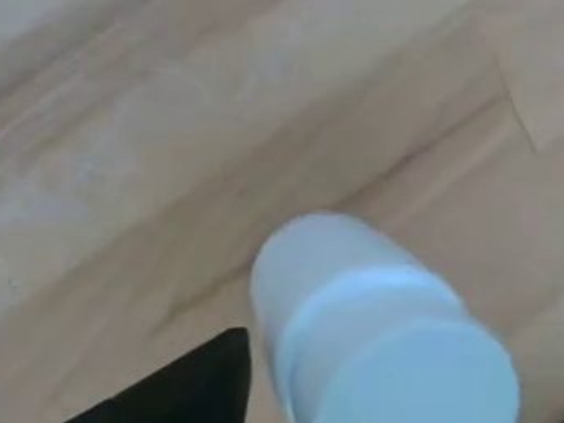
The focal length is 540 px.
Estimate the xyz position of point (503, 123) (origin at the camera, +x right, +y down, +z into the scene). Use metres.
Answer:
(0.062, -0.025, 0.145)

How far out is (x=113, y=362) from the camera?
5.68 inches

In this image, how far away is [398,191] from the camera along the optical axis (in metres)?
0.145

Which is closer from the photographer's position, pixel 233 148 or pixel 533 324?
pixel 233 148

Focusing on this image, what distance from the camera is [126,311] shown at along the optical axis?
142 millimetres

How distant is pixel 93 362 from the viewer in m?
0.144

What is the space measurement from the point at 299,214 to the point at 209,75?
0.133 feet

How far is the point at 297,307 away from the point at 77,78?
0.246ft

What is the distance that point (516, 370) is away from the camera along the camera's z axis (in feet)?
0.534

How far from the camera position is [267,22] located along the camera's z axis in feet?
0.434

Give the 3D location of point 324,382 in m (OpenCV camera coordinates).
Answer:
(0.006, 0.026, 0.079)

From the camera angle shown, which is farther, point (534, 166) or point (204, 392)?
point (534, 166)

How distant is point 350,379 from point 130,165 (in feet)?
0.268

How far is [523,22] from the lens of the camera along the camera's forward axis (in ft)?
0.461

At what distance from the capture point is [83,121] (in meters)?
0.132

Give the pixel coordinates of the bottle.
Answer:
[379,365]

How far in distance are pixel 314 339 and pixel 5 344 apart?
0.090 meters
